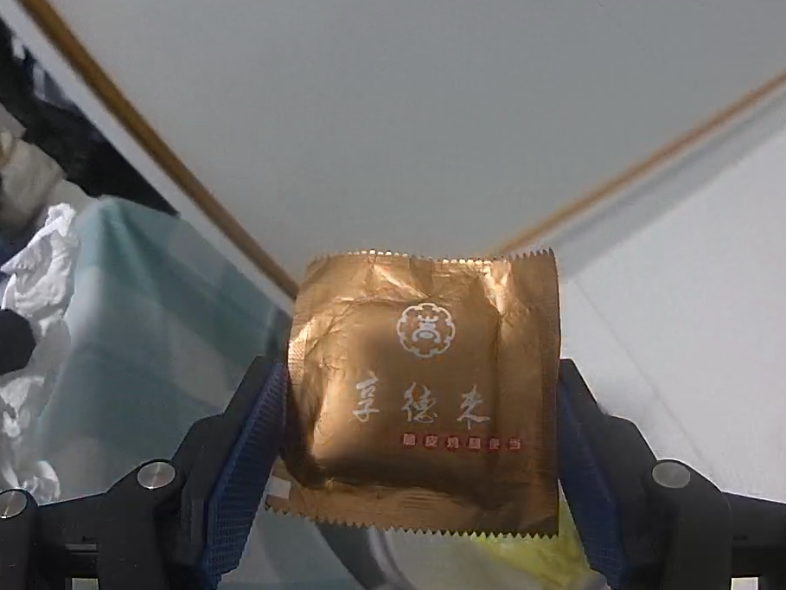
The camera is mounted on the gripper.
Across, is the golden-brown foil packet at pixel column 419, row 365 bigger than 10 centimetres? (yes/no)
no
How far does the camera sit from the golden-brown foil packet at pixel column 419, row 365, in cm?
approx. 11 centimetres
